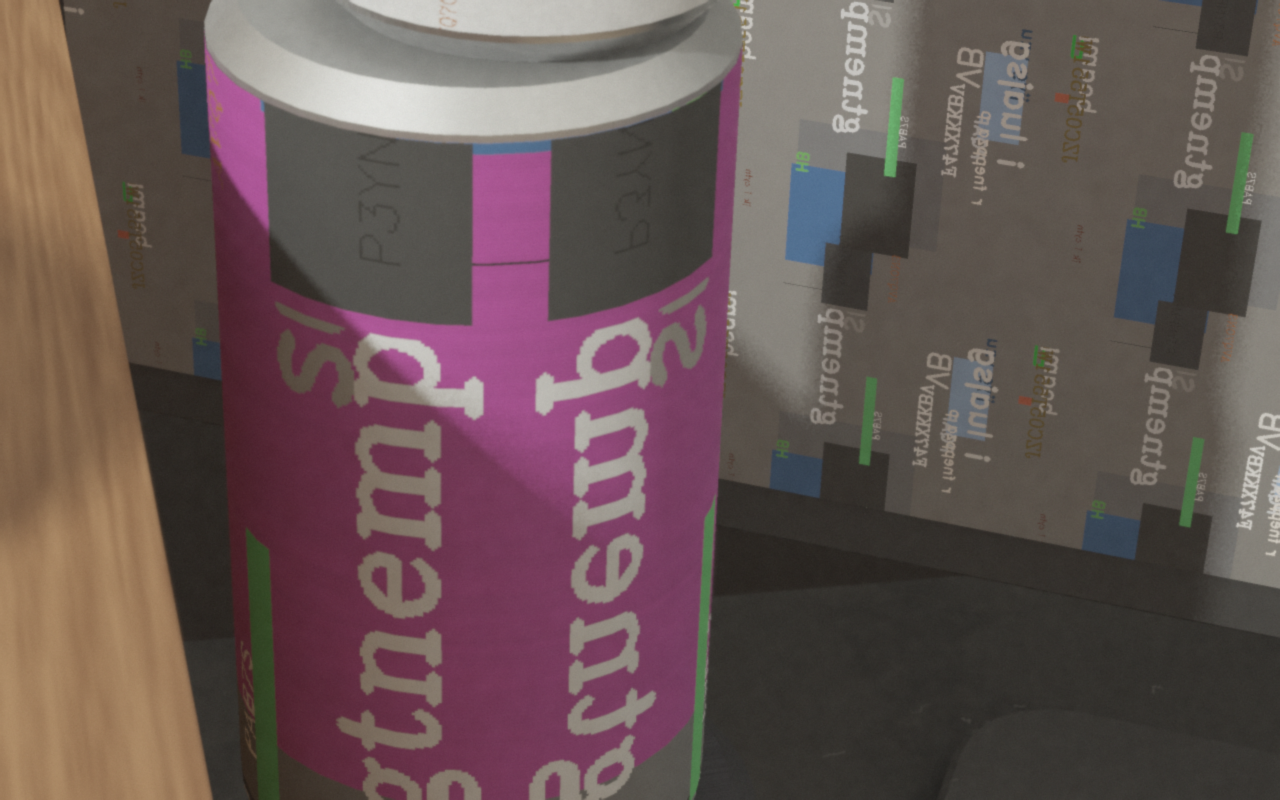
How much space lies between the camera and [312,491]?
0.345 metres

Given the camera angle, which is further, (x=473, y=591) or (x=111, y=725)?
(x=473, y=591)

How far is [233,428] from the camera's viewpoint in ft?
1.169

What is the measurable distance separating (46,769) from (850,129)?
0.305 m

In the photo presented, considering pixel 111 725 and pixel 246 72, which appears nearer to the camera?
pixel 111 725

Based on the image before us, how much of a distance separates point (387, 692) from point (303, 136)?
0.077 metres

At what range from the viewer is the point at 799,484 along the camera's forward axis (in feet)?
1.746

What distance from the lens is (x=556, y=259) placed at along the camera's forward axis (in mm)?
324

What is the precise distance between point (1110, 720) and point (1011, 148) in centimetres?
20.2

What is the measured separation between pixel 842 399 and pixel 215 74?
21.2 cm

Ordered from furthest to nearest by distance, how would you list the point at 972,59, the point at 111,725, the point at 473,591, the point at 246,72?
the point at 972,59 → the point at 473,591 → the point at 246,72 → the point at 111,725

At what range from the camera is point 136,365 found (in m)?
0.568

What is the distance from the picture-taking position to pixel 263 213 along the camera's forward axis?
330mm

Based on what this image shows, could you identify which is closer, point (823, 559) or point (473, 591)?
point (473, 591)

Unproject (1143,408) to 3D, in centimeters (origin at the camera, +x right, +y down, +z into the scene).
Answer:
(9.1, 0.2, 50.1)

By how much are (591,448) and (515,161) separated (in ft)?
0.136

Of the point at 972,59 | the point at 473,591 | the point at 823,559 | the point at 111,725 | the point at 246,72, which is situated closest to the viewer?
the point at 111,725

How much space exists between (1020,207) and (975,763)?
18.0 cm

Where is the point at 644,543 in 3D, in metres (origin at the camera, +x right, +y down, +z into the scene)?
(0.001, 0.018, 0.353)

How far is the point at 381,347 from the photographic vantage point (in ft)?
1.081

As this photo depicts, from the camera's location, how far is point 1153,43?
467 mm

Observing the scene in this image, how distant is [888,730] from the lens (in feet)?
2.141

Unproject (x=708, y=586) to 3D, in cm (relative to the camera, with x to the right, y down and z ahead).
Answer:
(0.9, 2.5, 37.7)
